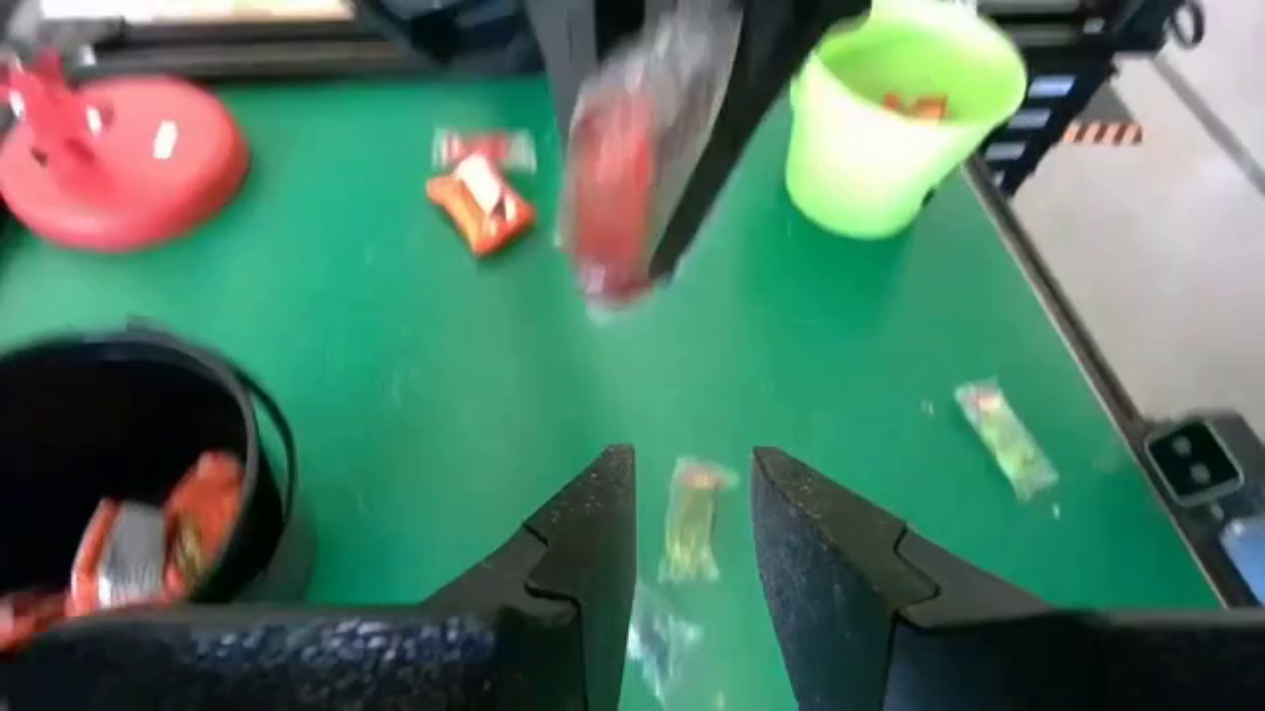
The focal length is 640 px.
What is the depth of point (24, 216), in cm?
41.2
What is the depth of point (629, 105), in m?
0.11
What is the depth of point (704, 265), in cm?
45.8
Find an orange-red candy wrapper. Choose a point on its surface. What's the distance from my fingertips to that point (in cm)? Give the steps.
Where the fingertips would meet: pixel (697, 473), depth ~ 11.0 cm
Orange-red candy wrapper: pixel (489, 210), depth ~ 44.8 cm
Forward = object depth - fingertip depth = 44.8 - 11.0 = 33.8 cm
Right of the fingertips ~ -11.4 cm
Down from the fingertips ~ -12.5 cm
Distance = sqrt(forward**2 + right**2 + down**2) = sqrt(33.8**2 + (-11.4)**2 + (-12.5)**2) = 37.8 cm
